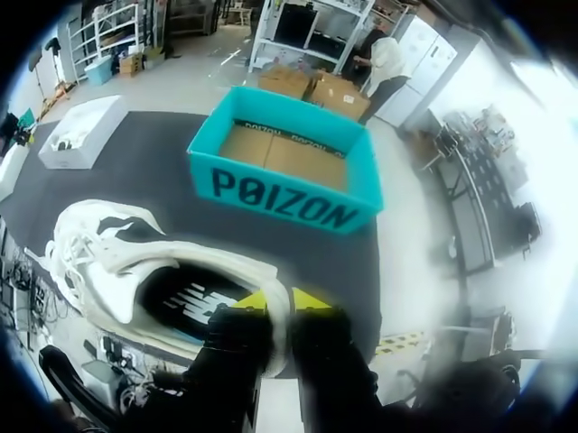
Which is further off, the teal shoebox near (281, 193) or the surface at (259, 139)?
the surface at (259, 139)
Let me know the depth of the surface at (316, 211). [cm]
40.7 cm
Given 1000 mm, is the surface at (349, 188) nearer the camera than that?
yes
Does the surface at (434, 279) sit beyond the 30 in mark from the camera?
yes
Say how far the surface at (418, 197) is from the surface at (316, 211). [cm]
216.4 cm
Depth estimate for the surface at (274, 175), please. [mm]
324 mm
